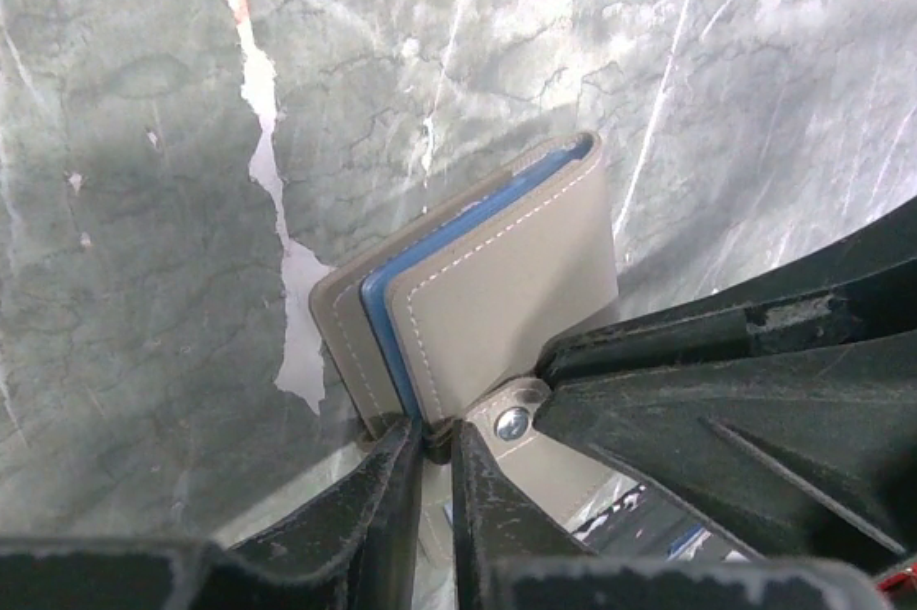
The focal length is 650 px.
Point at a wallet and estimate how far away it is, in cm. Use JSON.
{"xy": [443, 312], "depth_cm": 13.4}
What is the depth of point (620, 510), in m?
0.266
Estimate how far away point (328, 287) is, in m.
0.130
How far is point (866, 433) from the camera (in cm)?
13.0
